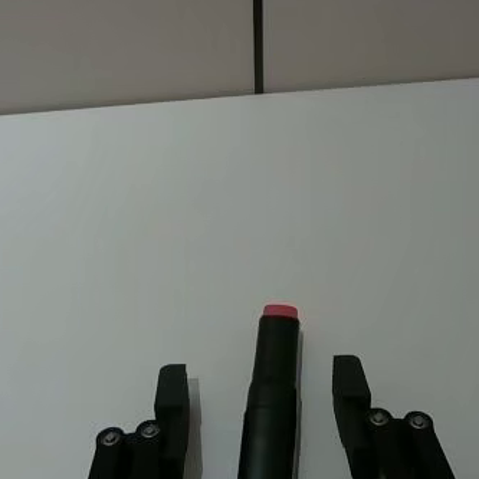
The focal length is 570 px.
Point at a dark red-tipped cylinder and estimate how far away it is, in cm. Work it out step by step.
Location: (274, 366)
Edge pixels: (247, 401), (300, 407)
Size in pixels = sqrt((300 - 247)^2 + (407 - 401)^2) = 53 px
Real size ≈ 1.5 cm
Distance from the camera = focal length * real size / size in pixels = 570 * 1.5 / 53 = 16.1 cm
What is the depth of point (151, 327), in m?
0.20
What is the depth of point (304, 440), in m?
0.18
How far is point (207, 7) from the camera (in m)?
0.25
